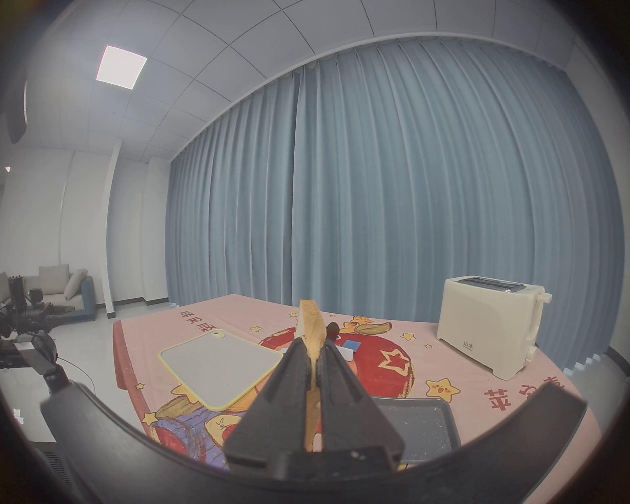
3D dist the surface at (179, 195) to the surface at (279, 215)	2.30 m
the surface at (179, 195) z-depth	2.28 m
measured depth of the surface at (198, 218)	1.91 m
